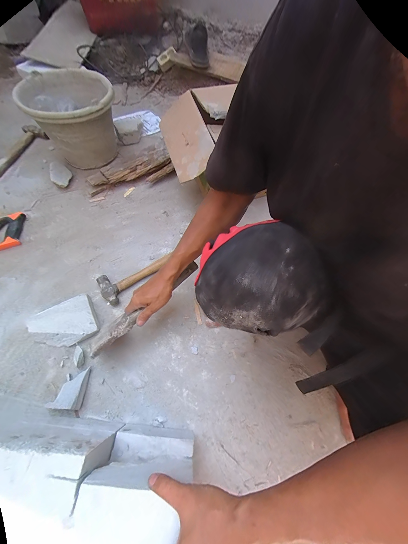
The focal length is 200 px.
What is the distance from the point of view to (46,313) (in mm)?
544

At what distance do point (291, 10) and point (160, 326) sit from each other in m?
0.583

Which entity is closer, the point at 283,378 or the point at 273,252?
the point at 273,252

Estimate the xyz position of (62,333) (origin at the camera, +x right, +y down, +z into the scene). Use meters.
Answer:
(-0.365, 0.158, 0.528)

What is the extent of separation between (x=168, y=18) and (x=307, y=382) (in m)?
1.914

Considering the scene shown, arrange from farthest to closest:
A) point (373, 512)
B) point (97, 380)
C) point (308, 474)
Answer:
point (97, 380) → point (308, 474) → point (373, 512)

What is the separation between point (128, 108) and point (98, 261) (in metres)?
0.888

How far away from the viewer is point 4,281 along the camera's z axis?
604 millimetres

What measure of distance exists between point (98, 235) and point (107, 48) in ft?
4.030

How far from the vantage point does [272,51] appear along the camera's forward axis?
0.192m

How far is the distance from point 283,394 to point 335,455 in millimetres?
307

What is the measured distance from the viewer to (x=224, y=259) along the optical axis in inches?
8.18

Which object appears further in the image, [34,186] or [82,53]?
[82,53]

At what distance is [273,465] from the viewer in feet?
1.472

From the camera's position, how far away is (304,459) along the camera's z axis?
441 millimetres

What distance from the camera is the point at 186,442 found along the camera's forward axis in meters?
0.401

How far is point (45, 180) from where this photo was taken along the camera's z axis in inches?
30.38

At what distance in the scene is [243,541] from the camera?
0.748 feet

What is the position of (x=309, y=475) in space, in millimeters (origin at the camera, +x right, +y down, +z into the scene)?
(122, 237, 238)

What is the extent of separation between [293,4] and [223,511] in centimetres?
51.5

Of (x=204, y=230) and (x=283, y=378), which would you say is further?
(x=283, y=378)

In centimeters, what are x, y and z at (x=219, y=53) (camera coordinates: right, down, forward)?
(8.6, -120.8, 113.4)

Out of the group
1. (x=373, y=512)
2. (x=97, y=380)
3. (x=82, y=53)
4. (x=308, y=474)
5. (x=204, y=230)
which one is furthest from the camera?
(x=82, y=53)
